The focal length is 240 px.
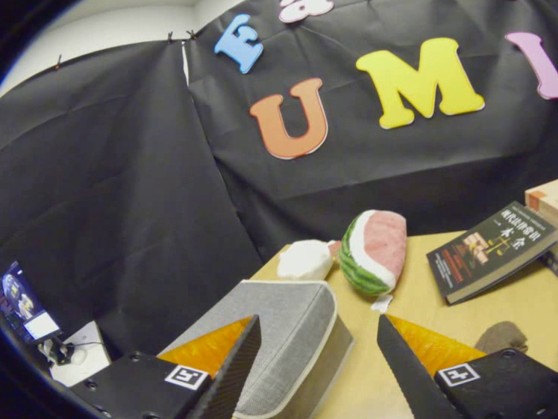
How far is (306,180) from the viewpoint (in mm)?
897

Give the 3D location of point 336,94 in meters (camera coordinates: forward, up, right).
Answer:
(0.722, 0.455, 0.179)

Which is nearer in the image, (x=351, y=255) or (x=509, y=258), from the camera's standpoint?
(x=509, y=258)

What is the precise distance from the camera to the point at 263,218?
1101 millimetres

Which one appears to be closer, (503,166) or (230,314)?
(230,314)

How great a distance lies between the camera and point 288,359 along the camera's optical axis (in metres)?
0.25

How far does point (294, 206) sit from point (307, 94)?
50.5 cm

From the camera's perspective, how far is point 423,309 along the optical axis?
1.234ft

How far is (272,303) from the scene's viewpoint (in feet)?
1.15

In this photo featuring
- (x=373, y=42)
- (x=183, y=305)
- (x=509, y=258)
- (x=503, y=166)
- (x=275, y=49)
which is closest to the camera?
(x=509, y=258)

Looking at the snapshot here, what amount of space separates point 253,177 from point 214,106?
1.456 feet

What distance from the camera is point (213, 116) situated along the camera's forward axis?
102.4cm

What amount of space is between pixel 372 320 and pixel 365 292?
0.239 feet

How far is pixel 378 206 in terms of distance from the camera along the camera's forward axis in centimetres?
77.0

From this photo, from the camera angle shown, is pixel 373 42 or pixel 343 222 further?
pixel 343 222

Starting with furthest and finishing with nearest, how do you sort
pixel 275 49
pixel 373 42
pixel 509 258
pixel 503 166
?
pixel 275 49 > pixel 373 42 > pixel 503 166 > pixel 509 258

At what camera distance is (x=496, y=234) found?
0.35 m

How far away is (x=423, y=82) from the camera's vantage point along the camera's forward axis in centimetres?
53.8

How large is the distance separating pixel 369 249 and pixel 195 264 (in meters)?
0.83

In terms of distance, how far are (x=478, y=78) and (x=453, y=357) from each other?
2.685 feet

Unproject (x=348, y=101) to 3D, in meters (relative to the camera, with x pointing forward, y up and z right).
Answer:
(0.709, 0.421, 0.215)

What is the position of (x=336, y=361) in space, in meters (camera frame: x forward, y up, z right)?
(0.316, -0.291, 0.081)

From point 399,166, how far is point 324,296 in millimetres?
563
